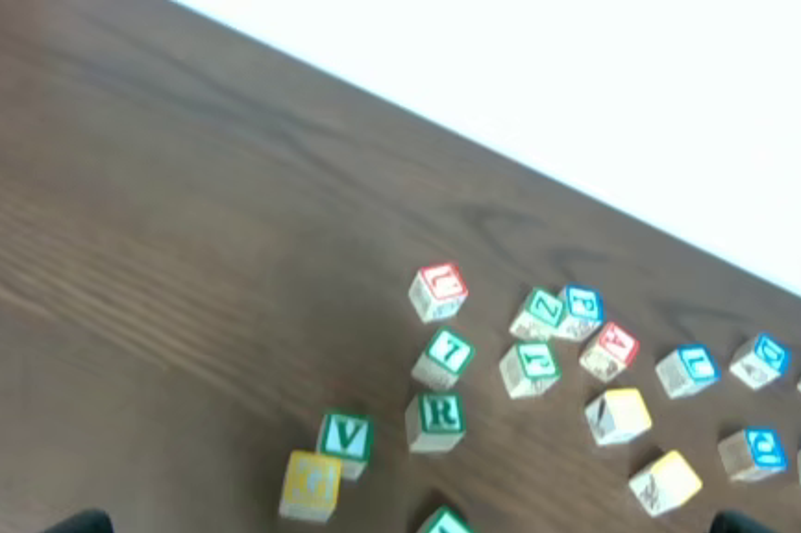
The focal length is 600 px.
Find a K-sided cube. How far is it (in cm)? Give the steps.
Pixel: (439, 293)
Edge pixels: (409, 298), (465, 286)
Size in the image = √((465 − 409)² + (298 − 286)²) = 57 px
Real size ≈ 4.4 cm
Depth = focal length × real size ÷ size in the image = 600 × 4.4 ÷ 57 = 46.3 cm
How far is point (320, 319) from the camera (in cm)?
43.7
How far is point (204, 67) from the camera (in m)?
0.541
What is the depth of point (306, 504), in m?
0.338
